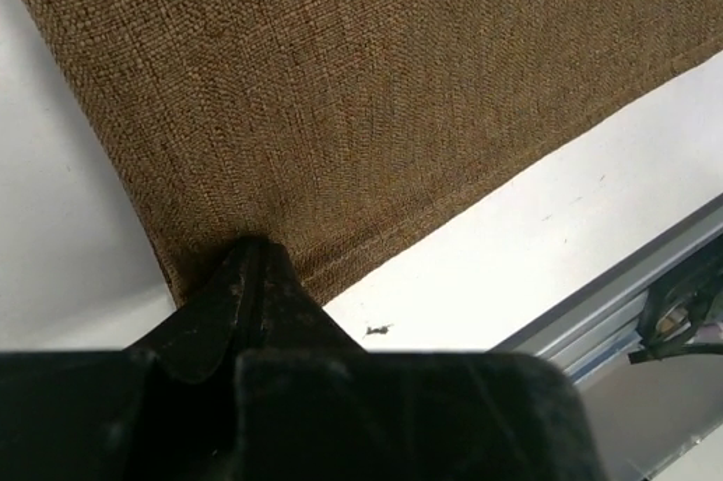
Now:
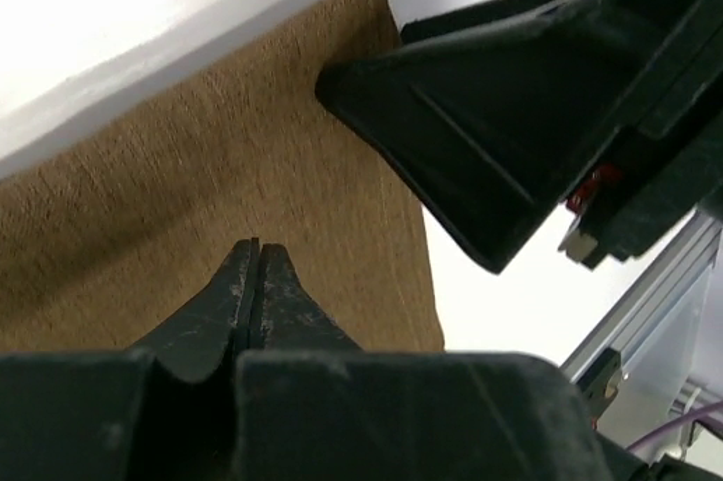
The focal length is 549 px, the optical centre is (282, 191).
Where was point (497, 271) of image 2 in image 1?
moved
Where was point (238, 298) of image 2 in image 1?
on the gripper
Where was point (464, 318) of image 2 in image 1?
out of view
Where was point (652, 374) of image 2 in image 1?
out of view
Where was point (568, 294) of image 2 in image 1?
out of view
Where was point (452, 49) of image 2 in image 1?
moved
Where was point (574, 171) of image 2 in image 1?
moved
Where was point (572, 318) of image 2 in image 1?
out of view
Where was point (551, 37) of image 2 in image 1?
moved
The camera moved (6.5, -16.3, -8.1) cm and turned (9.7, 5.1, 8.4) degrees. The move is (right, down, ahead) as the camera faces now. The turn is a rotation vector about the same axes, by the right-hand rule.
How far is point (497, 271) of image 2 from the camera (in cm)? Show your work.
In image 1: it moved, so can't triangulate
Estimated depth: about 14.3 cm
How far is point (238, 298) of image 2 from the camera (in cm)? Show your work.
In image 1: it moves with the camera, so can't triangulate
Estimated depth: about 10.1 cm
